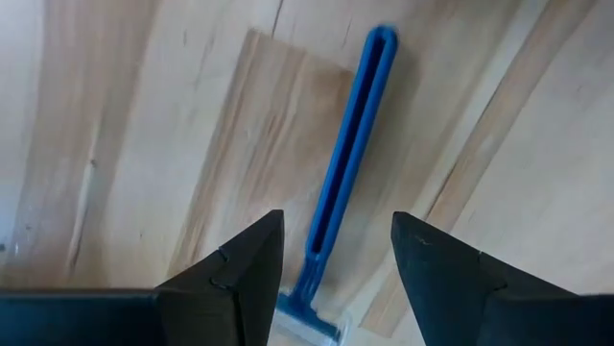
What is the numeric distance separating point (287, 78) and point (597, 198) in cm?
13.6

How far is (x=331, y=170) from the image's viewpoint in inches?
4.87

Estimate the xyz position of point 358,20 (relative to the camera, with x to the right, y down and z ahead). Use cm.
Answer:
(1.8, -5.6, 11.1)

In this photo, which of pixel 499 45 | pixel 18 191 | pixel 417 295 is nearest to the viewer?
pixel 417 295

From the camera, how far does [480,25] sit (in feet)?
0.359

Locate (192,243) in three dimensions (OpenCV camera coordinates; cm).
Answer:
(-5.3, 3.1, 14.2)

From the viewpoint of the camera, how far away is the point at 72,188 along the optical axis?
0.136 metres

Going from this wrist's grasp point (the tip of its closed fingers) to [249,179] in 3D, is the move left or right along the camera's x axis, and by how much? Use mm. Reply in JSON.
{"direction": "left", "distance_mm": 35}

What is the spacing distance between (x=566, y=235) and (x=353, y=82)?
0.114 metres

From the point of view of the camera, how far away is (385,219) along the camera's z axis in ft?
0.441

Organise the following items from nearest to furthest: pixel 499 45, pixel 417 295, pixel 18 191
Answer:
pixel 417 295 < pixel 499 45 < pixel 18 191

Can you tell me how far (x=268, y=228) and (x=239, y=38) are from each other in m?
0.072

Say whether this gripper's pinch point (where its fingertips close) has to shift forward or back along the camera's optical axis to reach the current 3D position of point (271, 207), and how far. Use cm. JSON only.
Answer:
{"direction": "forward", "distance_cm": 2.5}

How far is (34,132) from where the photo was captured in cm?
12.9

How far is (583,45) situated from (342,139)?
9.2 centimetres

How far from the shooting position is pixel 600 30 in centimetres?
10.8

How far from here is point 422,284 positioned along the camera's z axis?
0.082 m

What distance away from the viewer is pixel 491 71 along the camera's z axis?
114mm

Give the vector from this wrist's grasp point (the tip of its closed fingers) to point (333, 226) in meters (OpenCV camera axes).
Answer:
(0.000, 0.002, 0.019)

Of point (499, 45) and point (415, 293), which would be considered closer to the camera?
point (415, 293)

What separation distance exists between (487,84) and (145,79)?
131 millimetres

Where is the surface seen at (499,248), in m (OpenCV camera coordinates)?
(0.084, 0.032, 0.136)

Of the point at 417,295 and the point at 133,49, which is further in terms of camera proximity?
the point at 133,49

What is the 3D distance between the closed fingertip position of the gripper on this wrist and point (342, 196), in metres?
0.019

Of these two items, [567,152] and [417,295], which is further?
[567,152]

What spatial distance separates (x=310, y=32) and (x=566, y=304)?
0.105m

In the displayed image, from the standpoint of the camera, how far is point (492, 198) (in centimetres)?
12.9
